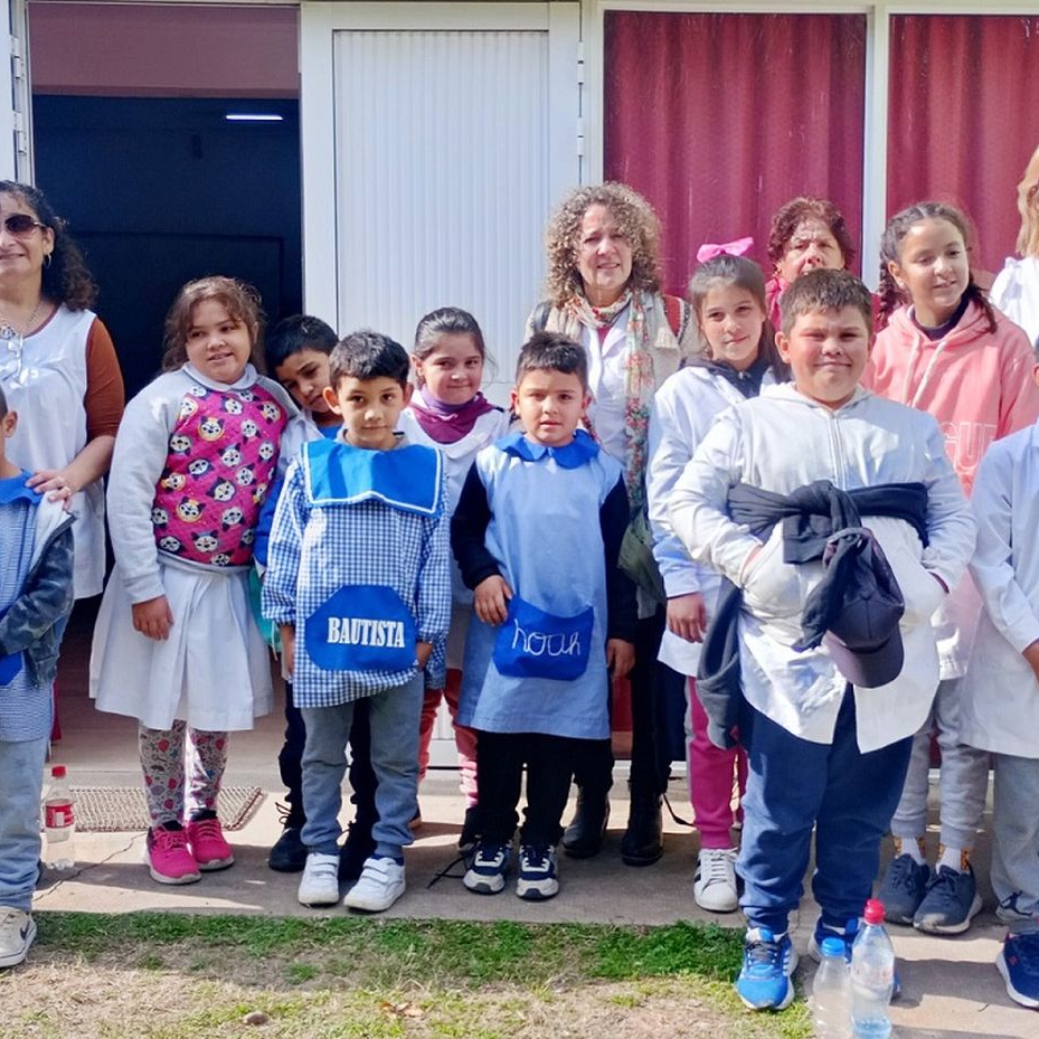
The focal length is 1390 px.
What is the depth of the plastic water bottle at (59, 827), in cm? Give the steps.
Opposite edges: (55, 764), (61, 875)
Real size ≈ 31.8 cm
Size in the image = sqrt((61 - 55)^2 + (875 - 764)^2) = 111 px
Depth = focal length * real size / size in the image = 1390 * 31.8 / 111 = 398.2 cm
